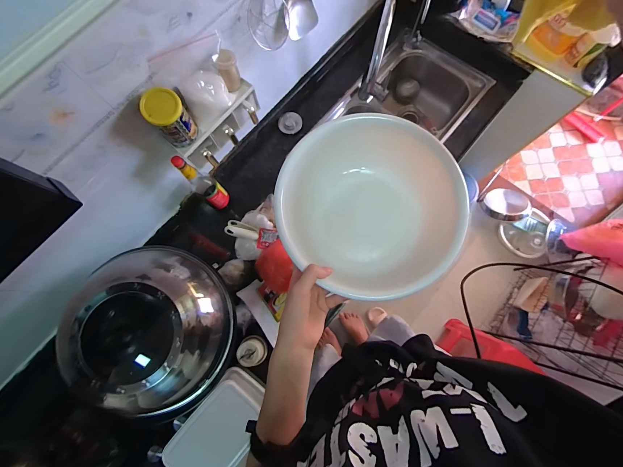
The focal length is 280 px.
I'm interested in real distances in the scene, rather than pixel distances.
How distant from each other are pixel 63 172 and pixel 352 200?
0.55 meters

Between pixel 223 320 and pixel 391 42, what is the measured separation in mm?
1138

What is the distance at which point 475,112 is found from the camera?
0.99 m

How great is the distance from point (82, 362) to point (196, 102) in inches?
23.48

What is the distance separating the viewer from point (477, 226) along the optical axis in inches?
67.47

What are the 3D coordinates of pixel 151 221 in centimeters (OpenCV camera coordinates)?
(-46.8, -3.7, 82.0)

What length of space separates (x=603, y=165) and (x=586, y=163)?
8.9cm

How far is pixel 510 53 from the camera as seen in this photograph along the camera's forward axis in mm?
975

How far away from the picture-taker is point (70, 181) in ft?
1.87

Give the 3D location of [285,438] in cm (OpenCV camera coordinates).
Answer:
(-3.1, 24.7, 33.8)

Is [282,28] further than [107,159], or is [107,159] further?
[282,28]

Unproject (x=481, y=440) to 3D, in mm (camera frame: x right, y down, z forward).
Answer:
(134, 163, 220)

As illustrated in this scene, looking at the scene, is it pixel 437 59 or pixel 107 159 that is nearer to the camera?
pixel 107 159

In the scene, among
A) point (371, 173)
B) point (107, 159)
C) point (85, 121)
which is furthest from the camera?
point (107, 159)

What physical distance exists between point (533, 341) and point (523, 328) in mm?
147

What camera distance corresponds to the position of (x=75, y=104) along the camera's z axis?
0.48 meters

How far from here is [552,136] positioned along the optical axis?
1851 mm

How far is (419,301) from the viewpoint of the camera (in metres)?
1.63

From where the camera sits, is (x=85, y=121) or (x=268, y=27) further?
(x=268, y=27)

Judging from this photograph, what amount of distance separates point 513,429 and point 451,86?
1.19m

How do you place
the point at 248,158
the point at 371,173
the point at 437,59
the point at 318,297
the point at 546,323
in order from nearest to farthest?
1. the point at 318,297
2. the point at 371,173
3. the point at 248,158
4. the point at 437,59
5. the point at 546,323

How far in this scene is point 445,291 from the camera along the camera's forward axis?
1.59m

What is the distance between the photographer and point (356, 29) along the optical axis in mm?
1015
